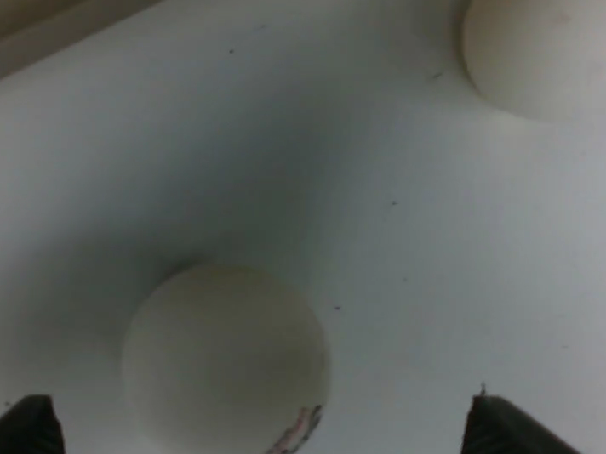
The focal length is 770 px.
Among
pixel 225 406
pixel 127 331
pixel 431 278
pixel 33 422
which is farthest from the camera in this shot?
pixel 431 278

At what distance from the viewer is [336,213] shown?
184 mm

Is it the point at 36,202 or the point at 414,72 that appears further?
the point at 414,72

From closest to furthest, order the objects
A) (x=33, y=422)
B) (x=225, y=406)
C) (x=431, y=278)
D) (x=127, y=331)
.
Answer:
(x=33, y=422), (x=225, y=406), (x=127, y=331), (x=431, y=278)

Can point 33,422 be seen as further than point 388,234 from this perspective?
No

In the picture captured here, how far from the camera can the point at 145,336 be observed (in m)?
0.144

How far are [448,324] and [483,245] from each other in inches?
0.88

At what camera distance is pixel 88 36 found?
17.7 cm

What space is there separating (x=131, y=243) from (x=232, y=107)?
0.136 ft

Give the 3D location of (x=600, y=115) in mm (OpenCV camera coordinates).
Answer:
(78, -29, 211)

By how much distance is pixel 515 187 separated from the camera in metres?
0.198

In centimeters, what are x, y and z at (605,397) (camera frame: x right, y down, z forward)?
(7.2, 4.1, 18.9)

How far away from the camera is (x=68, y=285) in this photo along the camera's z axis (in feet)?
0.536

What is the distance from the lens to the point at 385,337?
179mm

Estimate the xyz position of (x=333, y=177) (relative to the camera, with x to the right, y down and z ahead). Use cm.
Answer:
(0.7, -1.2, 18.6)

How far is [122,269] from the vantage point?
0.167 meters

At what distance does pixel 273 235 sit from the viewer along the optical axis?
17.9 centimetres

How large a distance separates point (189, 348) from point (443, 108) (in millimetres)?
99

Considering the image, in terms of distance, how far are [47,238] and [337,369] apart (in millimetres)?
71

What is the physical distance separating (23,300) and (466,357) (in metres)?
0.102

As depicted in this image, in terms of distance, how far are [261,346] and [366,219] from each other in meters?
0.060

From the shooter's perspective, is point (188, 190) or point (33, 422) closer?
point (33, 422)

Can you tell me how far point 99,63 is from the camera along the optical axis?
0.178 metres
